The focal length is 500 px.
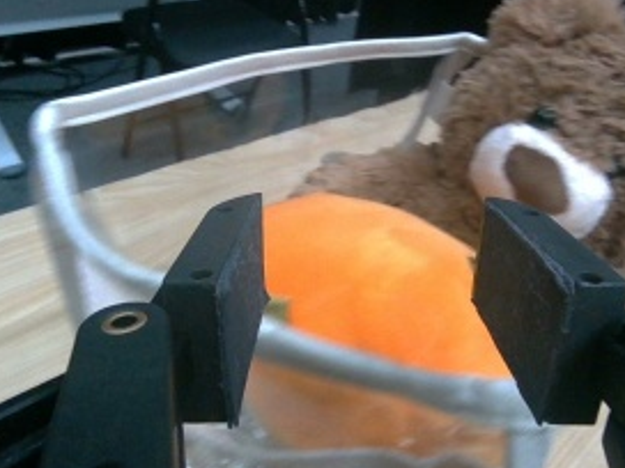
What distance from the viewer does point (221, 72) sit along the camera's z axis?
218 mm

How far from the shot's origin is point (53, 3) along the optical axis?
61.78 inches

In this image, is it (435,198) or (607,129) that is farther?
(435,198)

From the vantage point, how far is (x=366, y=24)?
1.543 meters

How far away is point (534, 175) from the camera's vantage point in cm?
20.6

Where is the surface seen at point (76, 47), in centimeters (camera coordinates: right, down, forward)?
(-94.1, -75.0, 199.3)

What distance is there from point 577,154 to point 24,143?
5.503 ft

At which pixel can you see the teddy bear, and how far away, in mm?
(584, 141), 202 mm

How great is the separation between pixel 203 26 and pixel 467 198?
3.853 feet

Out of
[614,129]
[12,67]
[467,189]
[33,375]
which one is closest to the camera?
[614,129]

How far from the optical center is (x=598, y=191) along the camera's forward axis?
202 millimetres

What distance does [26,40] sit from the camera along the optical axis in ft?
6.080

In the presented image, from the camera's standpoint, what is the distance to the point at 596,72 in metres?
0.206

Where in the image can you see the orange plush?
(373, 278)

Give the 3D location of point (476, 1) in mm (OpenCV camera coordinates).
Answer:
(428, -607, 1265)

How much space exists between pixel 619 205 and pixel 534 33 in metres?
0.090

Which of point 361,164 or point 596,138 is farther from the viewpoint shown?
point 361,164

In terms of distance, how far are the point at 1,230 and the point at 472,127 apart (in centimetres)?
38.5

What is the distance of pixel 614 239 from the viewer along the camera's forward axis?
8.66 inches
